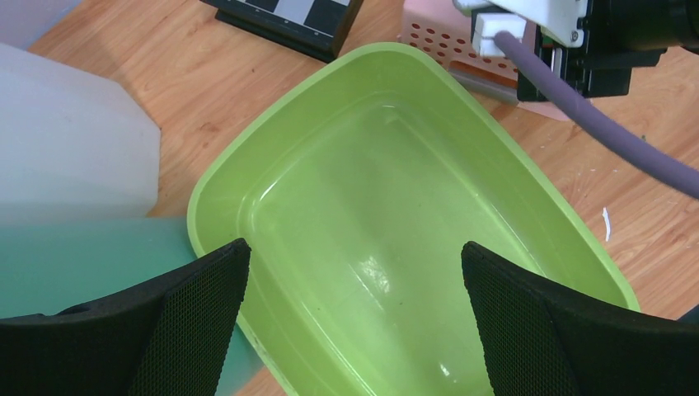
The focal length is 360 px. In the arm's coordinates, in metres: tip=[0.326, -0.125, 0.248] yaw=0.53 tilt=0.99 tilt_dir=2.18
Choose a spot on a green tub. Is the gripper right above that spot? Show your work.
Green tub: pixel (377, 173)
Spot straight below the gripper: (384, 244)
Offset right in the image ≈ -0.008 m
Offset up in the image ≈ 0.077 m
Image right, in the arm's axes = (cos(yaw), sin(yaw)) = (cos(0.53), sin(0.53)) = (0.863, 0.506)
Image up, in the arm's axes = (-sin(yaw), cos(yaw)) = (-0.506, 0.863)
Move = offset right * image right + offset up * image up = -0.008 * (0.863, 0.506) + 0.077 * (-0.506, 0.863) = (-0.046, 0.062) m
New position = tip + move = (0.326, -0.125) + (-0.046, 0.062) = (0.280, -0.063) m
Distance to move = sqrt((-0.046)^2 + 0.062^2) = 0.077 m
Lined up (within 0.02 m)? 0.077 >= 0.02, so no
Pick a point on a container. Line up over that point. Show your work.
Container: pixel (78, 134)
Spot straight below the gripper: (384, 244)
Offset right in the image ≈ -0.270 m
Offset up in the image ≈ 0.095 m
Image right, in the arm's axes = (cos(yaw), sin(yaw)) = (cos(0.53), sin(0.53)) = (0.863, 0.506)
Image up, in the arm's axes = (-sin(yaw), cos(yaw)) = (-0.506, 0.863)
Move = offset right * image right + offset up * image up = -0.270 * (0.863, 0.506) + 0.095 * (-0.506, 0.863) = (-0.281, -0.055) m
New position = tip + move = (0.326, -0.125) + (-0.281, -0.055) = (0.045, -0.180) m
Distance to move = sqrt((-0.281)^2 + (-0.055)^2) = 0.286 m
Already lined up (within 0.02 m)? 0.286 >= 0.02, so no
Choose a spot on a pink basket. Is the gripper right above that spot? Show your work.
Pink basket: pixel (435, 30)
Spot straight below the gripper: (384, 244)
Offset right in the image ≈ 0.049 m
Offset up in the image ≈ 0.193 m
Image right, in the arm's axes = (cos(yaw), sin(yaw)) = (cos(0.53), sin(0.53)) = (0.863, 0.506)
Image up, in the arm's axes = (-sin(yaw), cos(yaw)) = (-0.506, 0.863)
Move = offset right * image right + offset up * image up = 0.049 * (0.863, 0.506) + 0.193 * (-0.506, 0.863) = (-0.055, 0.191) m
New position = tip + move = (0.326, -0.125) + (-0.055, 0.191) = (0.271, 0.066) m
Distance to move = sqrt((-0.055)^2 + 0.191^2) = 0.199 m
Lined up (within 0.02 m)? 0.199 >= 0.02, so no
